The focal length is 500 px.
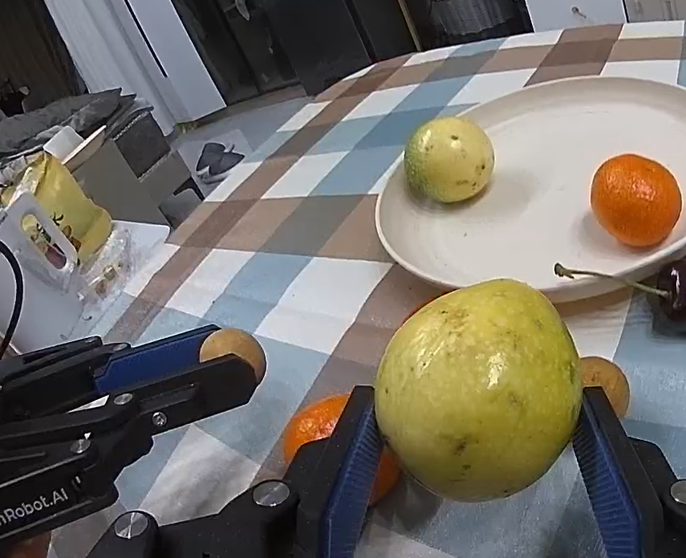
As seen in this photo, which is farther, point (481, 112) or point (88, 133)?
point (88, 133)

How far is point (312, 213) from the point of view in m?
0.366

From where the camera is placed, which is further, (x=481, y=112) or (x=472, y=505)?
(x=481, y=112)

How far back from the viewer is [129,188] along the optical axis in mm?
1364

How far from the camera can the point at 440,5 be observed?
174.1 centimetres

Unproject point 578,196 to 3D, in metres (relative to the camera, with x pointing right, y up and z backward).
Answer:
(0.121, 0.044, -0.233)

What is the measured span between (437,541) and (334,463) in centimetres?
9.6

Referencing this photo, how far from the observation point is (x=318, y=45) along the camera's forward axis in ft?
7.706

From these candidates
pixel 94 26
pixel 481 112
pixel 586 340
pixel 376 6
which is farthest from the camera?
pixel 94 26

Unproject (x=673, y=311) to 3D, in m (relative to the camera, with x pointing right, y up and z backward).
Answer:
(0.118, -0.012, -0.149)

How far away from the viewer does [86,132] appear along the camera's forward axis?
61.94 inches

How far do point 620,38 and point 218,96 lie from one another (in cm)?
339.1

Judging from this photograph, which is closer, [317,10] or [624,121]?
[624,121]

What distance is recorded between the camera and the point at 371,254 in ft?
0.944

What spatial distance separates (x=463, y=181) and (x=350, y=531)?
21.0cm

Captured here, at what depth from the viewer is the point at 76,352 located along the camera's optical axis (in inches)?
7.13

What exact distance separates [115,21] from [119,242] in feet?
11.076

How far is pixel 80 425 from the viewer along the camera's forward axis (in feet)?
0.407

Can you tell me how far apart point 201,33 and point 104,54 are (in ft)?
2.840

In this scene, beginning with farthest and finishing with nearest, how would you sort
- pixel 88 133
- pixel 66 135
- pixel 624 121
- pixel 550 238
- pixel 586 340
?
pixel 88 133 → pixel 66 135 → pixel 624 121 → pixel 550 238 → pixel 586 340

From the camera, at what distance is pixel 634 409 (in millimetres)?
147

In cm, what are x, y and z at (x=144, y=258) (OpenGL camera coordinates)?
(-32.5, 3.2, -74.9)

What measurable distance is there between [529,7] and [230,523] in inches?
75.29
